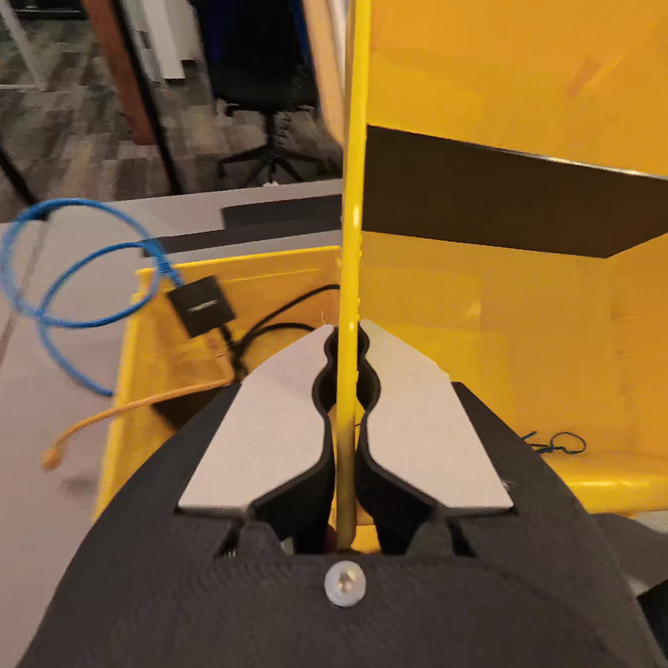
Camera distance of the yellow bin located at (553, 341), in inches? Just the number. 8.1
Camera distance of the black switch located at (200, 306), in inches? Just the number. 14.0
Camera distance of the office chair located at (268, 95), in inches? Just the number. 62.4
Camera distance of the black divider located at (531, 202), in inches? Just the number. 6.7
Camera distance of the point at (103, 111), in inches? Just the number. 111.5
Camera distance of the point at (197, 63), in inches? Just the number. 145.6
